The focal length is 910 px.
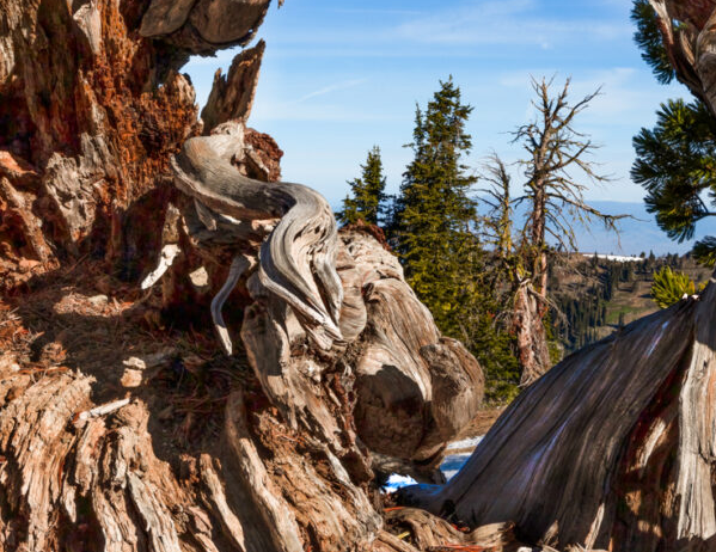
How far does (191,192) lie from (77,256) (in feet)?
4.58

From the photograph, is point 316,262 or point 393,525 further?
point 393,525

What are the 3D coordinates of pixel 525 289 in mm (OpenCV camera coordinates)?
(3484, 287, 18785)

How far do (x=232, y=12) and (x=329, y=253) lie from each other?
1626 millimetres

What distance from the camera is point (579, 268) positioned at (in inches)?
930

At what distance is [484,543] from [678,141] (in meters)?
7.56

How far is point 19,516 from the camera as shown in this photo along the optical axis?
4.29 m

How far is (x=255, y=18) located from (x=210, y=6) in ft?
0.81

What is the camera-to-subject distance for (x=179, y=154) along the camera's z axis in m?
4.90

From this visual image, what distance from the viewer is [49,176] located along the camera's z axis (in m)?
5.56

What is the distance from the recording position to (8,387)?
471 cm

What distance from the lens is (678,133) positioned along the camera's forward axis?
34.9ft

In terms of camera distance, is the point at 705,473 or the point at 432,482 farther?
the point at 432,482

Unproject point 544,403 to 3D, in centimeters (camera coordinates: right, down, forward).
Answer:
(110, 75, 536)

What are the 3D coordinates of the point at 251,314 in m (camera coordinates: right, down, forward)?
(-0.49, 0.18, 4.33)

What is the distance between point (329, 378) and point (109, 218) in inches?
80.6

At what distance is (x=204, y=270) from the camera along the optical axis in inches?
197

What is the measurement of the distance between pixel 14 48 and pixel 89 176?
0.86m

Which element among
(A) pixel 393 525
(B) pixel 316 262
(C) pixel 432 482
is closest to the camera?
(B) pixel 316 262

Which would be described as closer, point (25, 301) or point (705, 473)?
point (705, 473)

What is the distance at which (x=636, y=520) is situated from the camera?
4.59m

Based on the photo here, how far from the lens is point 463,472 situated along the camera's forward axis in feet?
18.3

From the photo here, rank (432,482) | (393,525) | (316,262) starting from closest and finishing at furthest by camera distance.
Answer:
(316,262) < (393,525) < (432,482)
